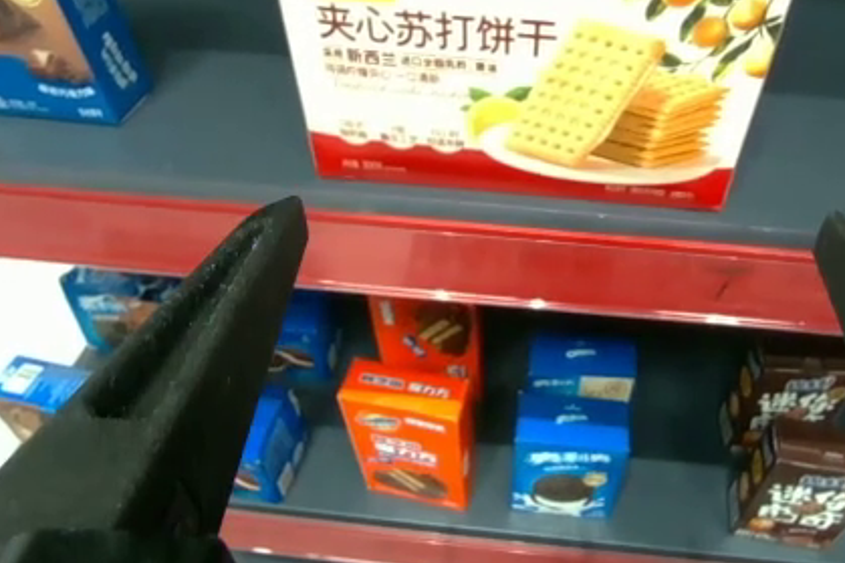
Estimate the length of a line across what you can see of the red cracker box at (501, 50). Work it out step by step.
Physical size ≈ 19.6 cm
Opposite edges: (291, 50), (773, 50)
Apparent size = 773 − 291 = 482 px
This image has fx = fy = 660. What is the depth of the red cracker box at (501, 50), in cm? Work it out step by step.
Depth = focal length × physical size ÷ apparent size = 660 × 19.6 ÷ 482 = 26.8 cm
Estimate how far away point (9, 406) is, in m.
0.58
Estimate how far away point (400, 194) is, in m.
0.32
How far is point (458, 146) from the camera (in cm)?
30.1
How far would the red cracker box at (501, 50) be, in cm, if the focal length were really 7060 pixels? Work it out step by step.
Depth = focal length × physical size ÷ apparent size = 7060 × 19.6 ÷ 482 = 287.1 cm
